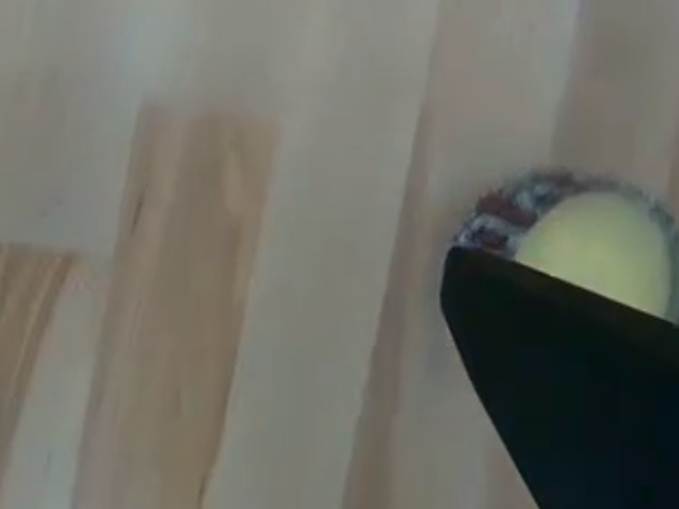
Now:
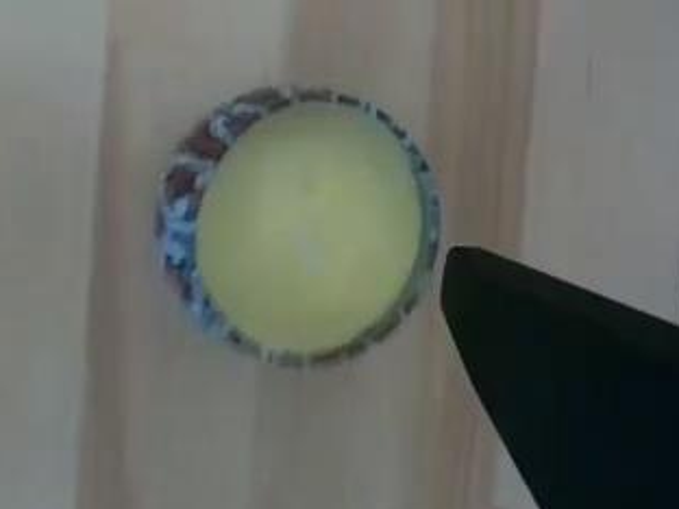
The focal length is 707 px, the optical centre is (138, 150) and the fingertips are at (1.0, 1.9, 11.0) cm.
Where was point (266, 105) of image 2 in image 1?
[559, 186]
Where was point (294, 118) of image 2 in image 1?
[584, 200]
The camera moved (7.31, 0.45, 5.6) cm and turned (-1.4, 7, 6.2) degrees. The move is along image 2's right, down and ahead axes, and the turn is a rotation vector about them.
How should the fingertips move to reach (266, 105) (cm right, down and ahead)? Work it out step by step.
In image 1: (559, 186)
Lens distortion: small
With the camera's turn undone = (559, 186) rotated by (1.4, -7, -6.2) degrees = (450, 129)
Shift in x = 450 - 266 = 184 px
Pixels from centre = 450 - 138 = 312 px
Depth = (focal length × move right - pixels from centre × move ahead) / shift = (707 × 7.31 - 312 × 5.6) / 184 = (5168.17 - 1747.2) / 184 = 3420.97 / 184 = 18.6 cm
Right of the camera = (x - centre x) × depth / focal length = (266 - 138) × 18.6 / 707 = 3.4 cm
Down from the camera = (y - centre y) × depth / focal length = (105 - 150) × 18.6 / 707 = -1.2 cm
From the fingertips = (right, down, depth) - fingertips = (3.4, -1.2, 18.6) - (1.0, 1.9, 11.0) = (2.4, -3.1, 7.6) cm
Would closing now pinch that exact spot? no
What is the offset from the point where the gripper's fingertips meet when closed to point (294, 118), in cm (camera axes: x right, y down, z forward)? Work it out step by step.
In image 1: (584, 200)
Lens distortion: small
With the camera's turn undone = (584, 200) rotated by (1.4, -7, -6.2) degrees = (473, 139)
Shift in x = 473 - 294 = 179 px
Pixels from centre = 473 - 138 = 335 px
Depth = (focal length × move right - pixels from centre × move ahead) / shift = (707 × 7.31 - 335 × 5.6) / 179 = (5168.17 - 1876) / 179 = 3292.17 / 179 = 18.4 cm
Right of the camera = (x - centre x) × depth / focal length = (294 - 138) × 18.4 / 707 = 4.1 cm
Down from the camera = (y - centre y) × depth / focal length = (118 - 150) × 18.4 / 707 = -0.8 cm
From the fingertips = (right, down, depth) - fingertips = (4.1, -0.8, 18.4) - (1.0, 1.9, 11.0) = (3.1, -2.7, 7.4) cm
Would closing now pinch that exact spot? no
